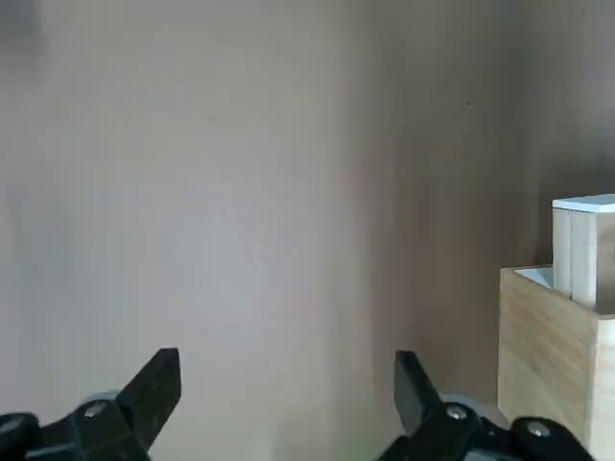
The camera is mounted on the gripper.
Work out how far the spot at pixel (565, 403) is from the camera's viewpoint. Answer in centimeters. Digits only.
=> 46.6
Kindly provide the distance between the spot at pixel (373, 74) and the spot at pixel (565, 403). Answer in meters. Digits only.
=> 0.512
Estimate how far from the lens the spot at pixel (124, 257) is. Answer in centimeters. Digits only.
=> 60.0
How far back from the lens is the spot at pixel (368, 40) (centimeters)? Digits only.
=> 53.9
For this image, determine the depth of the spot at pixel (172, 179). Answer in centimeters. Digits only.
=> 57.6
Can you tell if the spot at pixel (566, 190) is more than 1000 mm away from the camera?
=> No.
